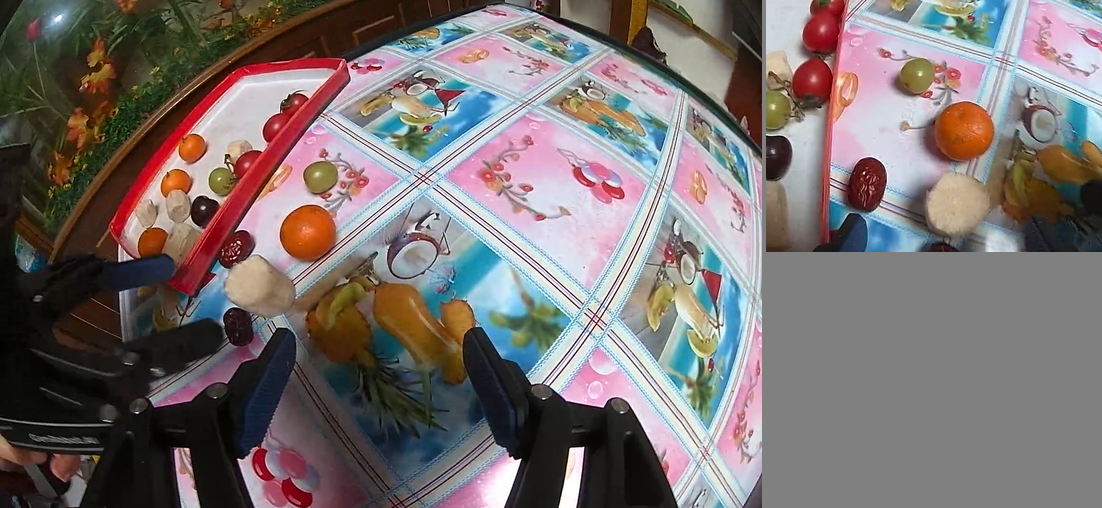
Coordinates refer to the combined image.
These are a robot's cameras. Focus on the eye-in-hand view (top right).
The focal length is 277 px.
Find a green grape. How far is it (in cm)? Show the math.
Position in the image: (917, 75)
Opposite edges: (906, 93), (926, 59)
Size in the image = √((926 − 906)² + (93 − 59)²) = 39 px
Actual size ≈ 2.7 cm
Distance = focal length × actual size / size in the image = 277 × 2.7 / 39 = 19.2 cm
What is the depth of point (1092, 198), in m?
0.117
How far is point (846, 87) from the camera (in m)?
0.189
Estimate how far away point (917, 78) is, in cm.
18.0
